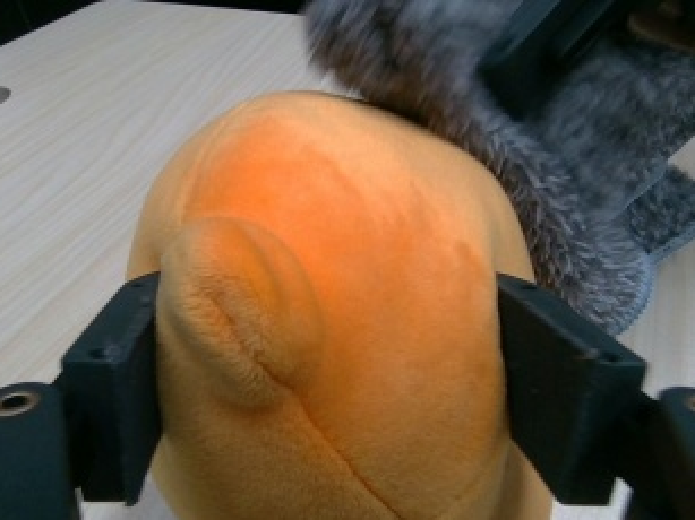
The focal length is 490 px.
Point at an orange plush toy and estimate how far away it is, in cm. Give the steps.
Pixel: (327, 234)
Edges: (160, 337), (494, 310)
Apparent span = sqrt((494 - 160)^2 + (337 - 310)^2) = 335 px
Actual span ≈ 5.6 cm
Distance = focal length * actual span / apparent span = 490 * 5.6 / 335 = 8.2 cm
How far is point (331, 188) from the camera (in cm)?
7.8
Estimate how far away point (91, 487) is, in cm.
7.2
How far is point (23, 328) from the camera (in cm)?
22.0
